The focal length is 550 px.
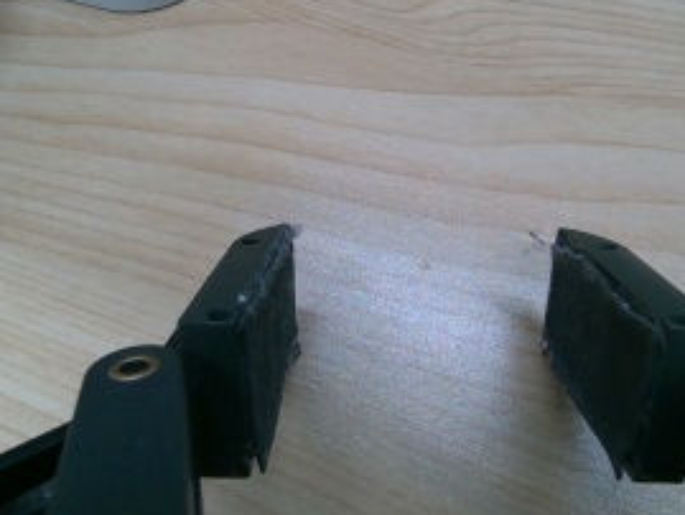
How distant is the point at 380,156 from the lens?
0.432ft

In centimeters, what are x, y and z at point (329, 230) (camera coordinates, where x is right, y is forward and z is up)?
(-0.3, 12.2, 0.6)

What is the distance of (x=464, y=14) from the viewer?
0.155 metres

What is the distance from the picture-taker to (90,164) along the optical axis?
0.437ft

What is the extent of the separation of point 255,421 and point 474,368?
51 millimetres

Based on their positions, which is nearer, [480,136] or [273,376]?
[273,376]

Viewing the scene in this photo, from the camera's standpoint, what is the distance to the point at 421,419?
10.2cm

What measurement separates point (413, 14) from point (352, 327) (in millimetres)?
96

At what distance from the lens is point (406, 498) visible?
9.6cm

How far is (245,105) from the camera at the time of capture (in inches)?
5.53

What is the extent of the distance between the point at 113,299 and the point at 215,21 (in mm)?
85

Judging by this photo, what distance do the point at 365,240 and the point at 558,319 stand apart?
44mm

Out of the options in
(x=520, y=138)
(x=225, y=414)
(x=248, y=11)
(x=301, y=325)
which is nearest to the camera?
(x=225, y=414)

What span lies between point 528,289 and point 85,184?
0.335 ft

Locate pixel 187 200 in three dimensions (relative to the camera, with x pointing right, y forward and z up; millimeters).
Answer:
(-35, 127, 13)

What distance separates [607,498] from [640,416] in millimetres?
34

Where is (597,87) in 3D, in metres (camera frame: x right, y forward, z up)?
(0.067, 0.141, 0.045)

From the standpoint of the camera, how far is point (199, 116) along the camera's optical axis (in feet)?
0.457

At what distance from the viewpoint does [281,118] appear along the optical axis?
138 mm

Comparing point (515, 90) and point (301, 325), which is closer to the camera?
point (301, 325)

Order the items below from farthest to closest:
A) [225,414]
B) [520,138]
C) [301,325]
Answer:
[520,138], [301,325], [225,414]

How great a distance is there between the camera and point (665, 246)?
11.8 cm

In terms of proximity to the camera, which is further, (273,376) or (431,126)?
(431,126)
